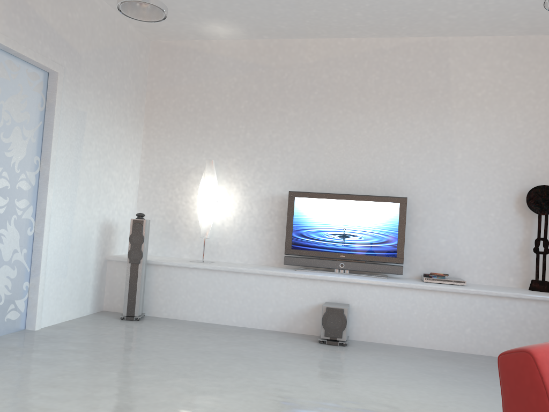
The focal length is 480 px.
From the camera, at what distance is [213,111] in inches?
242

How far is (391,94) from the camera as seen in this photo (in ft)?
18.6

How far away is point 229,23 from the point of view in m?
5.65

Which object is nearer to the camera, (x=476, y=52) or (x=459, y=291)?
(x=459, y=291)

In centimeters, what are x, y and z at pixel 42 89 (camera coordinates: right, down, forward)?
(-222, -111, 454)

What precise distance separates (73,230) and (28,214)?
1.96 feet

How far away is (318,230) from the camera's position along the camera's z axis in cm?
553

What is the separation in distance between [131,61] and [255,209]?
94.8 inches

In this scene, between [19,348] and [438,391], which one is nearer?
[438,391]

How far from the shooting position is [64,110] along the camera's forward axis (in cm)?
474

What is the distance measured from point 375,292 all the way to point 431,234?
3.51 ft

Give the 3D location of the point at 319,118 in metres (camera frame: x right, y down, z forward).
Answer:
(0.56, -1.07, 5.84)

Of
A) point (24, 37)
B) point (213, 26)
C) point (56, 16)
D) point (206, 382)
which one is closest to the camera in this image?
point (206, 382)

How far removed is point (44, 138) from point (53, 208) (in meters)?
0.68

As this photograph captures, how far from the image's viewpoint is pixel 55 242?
4721 millimetres

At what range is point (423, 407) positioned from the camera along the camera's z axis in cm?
319

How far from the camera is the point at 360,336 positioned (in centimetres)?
501

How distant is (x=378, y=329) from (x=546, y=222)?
2.11m

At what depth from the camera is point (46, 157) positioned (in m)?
4.57

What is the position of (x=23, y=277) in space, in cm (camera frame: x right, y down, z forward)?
(-235, 66, 444)

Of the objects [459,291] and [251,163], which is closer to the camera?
[459,291]

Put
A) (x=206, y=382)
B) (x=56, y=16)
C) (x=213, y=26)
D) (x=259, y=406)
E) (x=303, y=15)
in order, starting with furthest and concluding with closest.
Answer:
(x=213, y=26)
(x=303, y=15)
(x=56, y=16)
(x=206, y=382)
(x=259, y=406)

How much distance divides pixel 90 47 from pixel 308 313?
12.1 ft
